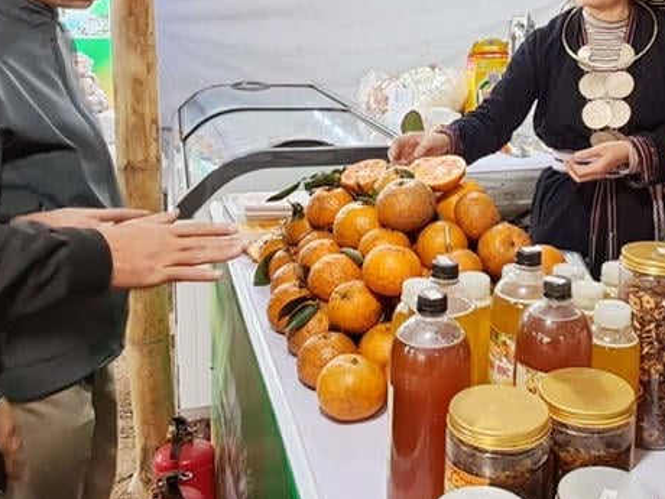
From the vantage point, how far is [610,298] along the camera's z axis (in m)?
1.10

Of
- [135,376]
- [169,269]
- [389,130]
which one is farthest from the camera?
[389,130]

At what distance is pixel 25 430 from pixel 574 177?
4.25 ft

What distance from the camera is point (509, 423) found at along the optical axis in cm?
79

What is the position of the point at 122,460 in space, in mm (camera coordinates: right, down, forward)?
(-832, 850, 3679)

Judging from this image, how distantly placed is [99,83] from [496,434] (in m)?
6.08

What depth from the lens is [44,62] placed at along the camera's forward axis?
1.84m

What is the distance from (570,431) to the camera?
32.3 inches

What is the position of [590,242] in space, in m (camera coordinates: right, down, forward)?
(0.65, -0.02, 2.09)

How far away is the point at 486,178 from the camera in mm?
3153

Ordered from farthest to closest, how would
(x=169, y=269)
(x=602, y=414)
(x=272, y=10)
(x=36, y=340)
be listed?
1. (x=272, y=10)
2. (x=36, y=340)
3. (x=169, y=269)
4. (x=602, y=414)

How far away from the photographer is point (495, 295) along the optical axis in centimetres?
112

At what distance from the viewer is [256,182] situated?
331cm

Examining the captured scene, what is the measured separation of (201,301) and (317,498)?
2.29 meters

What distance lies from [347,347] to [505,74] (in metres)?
1.19

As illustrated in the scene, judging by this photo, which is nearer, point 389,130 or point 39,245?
point 39,245

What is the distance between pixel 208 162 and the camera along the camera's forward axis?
12.6ft

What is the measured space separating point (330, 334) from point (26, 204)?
75 centimetres

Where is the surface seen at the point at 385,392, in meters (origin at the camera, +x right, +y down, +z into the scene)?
(0.08, 0.21, 1.28)

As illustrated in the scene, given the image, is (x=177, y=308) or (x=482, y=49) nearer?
(x=177, y=308)

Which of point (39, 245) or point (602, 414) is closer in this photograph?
point (602, 414)

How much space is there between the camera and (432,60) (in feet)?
20.2

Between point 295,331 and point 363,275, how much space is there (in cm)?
16
